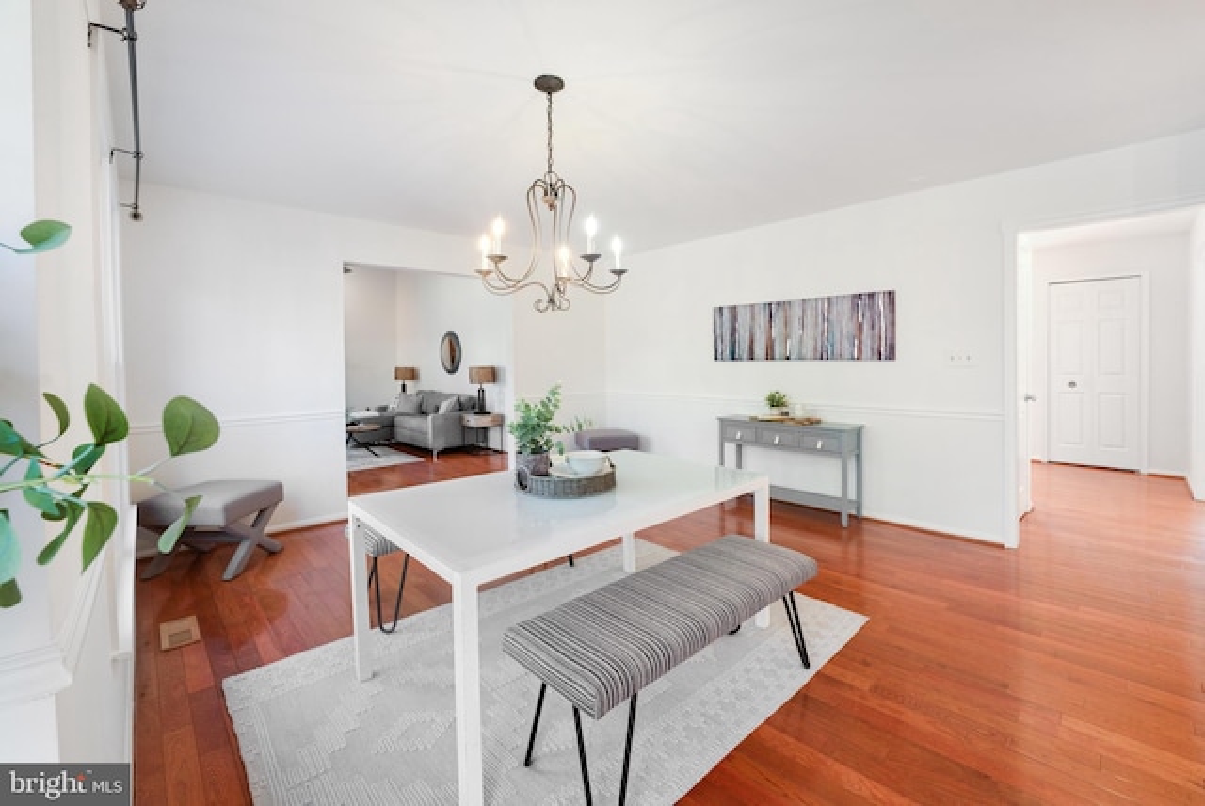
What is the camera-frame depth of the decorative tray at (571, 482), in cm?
203.1
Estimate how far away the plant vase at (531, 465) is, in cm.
208.4
